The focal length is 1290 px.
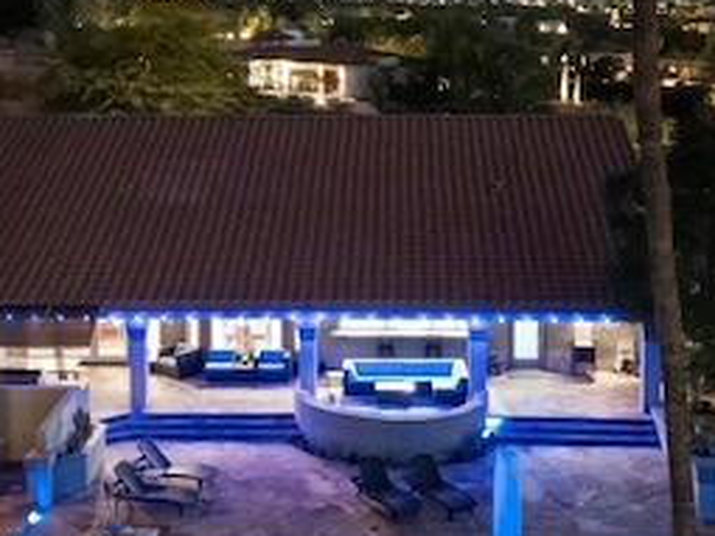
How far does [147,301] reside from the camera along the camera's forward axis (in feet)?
80.2

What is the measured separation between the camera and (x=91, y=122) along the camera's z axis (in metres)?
30.5

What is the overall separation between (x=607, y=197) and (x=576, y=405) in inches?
172

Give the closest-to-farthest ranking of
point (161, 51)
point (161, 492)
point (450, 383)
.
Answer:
point (161, 492), point (450, 383), point (161, 51)

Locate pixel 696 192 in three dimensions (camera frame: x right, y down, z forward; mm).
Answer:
(5756, -1296, 21920)

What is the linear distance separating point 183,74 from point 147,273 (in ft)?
104

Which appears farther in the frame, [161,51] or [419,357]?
[161,51]

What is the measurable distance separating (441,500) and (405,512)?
28.0 inches

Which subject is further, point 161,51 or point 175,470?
point 161,51

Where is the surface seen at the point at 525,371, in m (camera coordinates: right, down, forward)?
(3.63, 2.22, 28.11)

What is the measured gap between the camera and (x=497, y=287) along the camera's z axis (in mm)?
24833

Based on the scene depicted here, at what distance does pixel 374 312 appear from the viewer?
2425 centimetres

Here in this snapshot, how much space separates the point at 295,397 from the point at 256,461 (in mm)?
1879

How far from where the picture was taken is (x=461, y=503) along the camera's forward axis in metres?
21.3

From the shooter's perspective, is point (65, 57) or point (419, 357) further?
point (65, 57)

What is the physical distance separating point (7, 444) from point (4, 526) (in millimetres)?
3067

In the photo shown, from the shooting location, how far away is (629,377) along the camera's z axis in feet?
91.5

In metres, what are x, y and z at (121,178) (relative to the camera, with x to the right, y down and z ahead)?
(-5.24, -2.00, 28.47)

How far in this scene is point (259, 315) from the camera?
24.5 meters

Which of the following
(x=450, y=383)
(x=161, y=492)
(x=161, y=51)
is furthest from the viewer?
(x=161, y=51)

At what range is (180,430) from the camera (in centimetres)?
2514

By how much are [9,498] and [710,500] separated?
38.1ft

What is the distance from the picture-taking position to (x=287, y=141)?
97.5 feet
